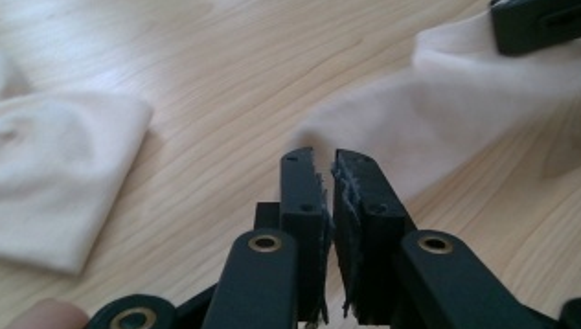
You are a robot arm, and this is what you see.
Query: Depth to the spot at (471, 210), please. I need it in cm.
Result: 16.6 cm
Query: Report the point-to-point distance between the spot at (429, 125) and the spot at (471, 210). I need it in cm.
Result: 4.3 cm
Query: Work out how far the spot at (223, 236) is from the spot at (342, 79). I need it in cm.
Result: 11.7 cm
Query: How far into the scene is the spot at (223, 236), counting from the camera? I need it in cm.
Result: 15.1 cm
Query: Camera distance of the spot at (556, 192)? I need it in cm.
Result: 17.6 cm
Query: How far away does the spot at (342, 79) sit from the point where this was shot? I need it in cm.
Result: 22.3 cm
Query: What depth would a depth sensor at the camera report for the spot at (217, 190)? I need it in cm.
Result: 16.6 cm
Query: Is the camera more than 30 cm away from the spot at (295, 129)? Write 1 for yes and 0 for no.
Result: 0
